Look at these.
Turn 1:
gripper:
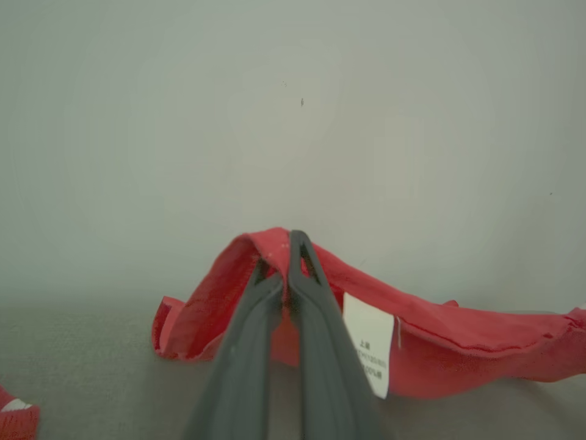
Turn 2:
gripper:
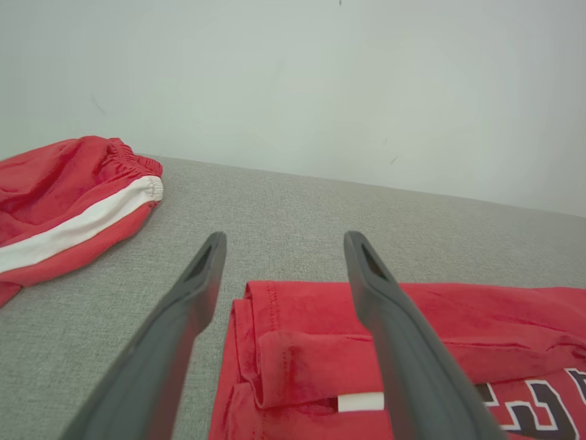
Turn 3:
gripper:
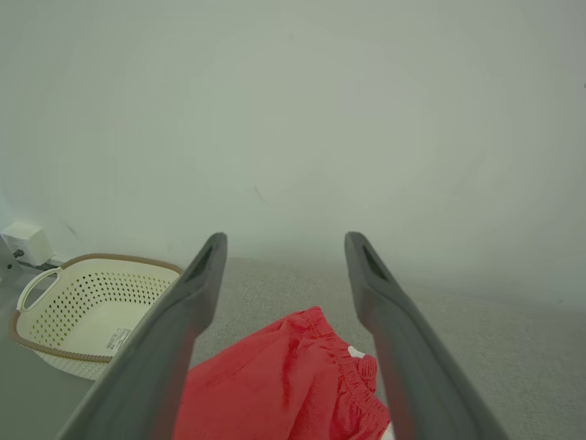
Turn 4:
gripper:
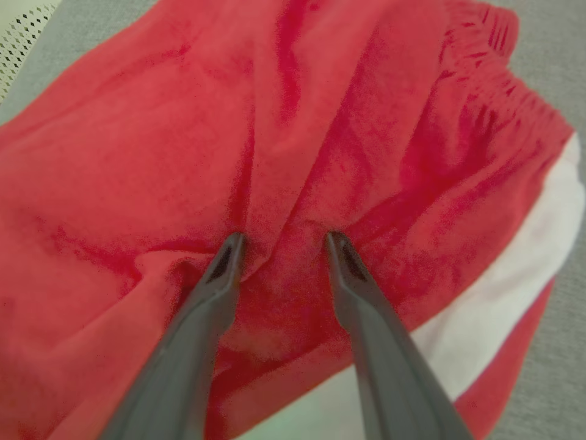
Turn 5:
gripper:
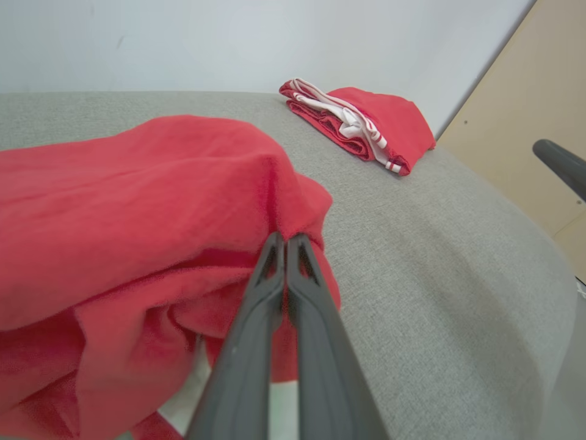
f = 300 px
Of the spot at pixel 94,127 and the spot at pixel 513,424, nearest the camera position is the spot at pixel 513,424.
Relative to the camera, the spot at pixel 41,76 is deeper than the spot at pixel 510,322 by 8 cm.
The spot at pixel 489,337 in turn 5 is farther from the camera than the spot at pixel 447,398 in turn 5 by 6 cm.
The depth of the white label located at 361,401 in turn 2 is 15 cm.
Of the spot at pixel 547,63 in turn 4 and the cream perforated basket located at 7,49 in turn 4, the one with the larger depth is the cream perforated basket located at 7,49 in turn 4.
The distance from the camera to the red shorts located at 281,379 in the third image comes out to 19 cm.
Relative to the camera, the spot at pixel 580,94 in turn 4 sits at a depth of 13 cm.
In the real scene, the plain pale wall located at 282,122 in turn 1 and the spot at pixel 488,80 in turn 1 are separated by 33 cm, point to point.
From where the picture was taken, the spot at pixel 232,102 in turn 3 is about 39 cm away.
